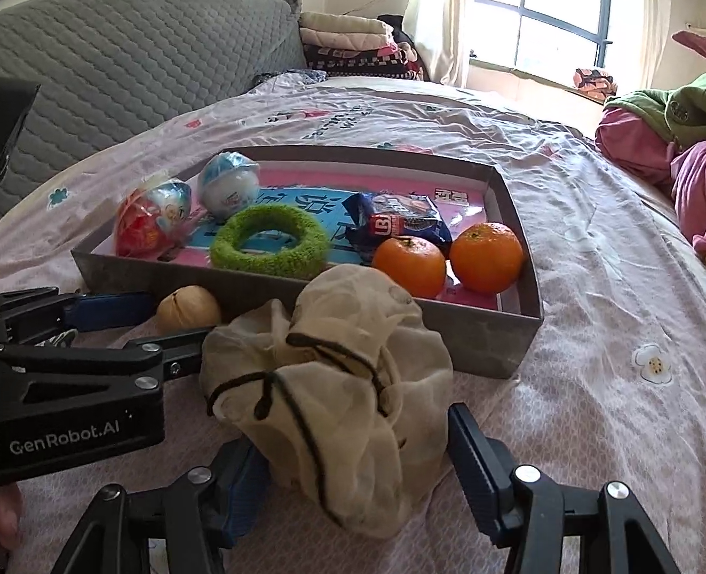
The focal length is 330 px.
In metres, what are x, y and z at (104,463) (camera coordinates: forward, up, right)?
(0.099, -0.074, -0.114)

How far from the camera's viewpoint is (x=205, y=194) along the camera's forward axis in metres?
0.215

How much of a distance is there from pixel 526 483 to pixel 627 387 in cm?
12.8

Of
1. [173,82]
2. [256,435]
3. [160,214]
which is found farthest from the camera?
[173,82]

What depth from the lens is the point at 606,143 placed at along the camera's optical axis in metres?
0.602

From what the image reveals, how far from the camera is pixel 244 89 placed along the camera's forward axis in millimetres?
1099

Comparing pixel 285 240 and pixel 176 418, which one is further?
pixel 285 240

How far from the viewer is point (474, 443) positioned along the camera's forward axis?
8.3 centimetres

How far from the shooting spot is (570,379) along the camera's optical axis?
12.1 centimetres

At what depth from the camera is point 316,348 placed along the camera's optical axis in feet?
0.303

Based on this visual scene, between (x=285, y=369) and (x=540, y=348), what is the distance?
13.1 cm

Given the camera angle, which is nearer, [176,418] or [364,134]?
[176,418]

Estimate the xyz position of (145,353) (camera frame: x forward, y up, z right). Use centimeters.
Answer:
(9.5, -2.1, -7.2)

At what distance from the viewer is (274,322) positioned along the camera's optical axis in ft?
0.365

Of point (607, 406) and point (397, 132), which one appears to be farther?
point (397, 132)

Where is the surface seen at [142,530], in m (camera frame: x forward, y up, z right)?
(0.051, -0.057, -0.053)

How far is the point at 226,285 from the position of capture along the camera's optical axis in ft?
0.473

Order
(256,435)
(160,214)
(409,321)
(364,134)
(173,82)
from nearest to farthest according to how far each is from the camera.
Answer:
(256,435) → (409,321) → (160,214) → (364,134) → (173,82)

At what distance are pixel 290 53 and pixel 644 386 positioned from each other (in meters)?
1.862

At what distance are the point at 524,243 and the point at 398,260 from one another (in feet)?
0.252

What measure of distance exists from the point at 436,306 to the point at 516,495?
0.249 ft

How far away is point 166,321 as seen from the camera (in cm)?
13.5

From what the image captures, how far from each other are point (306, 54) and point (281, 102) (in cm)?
129.2
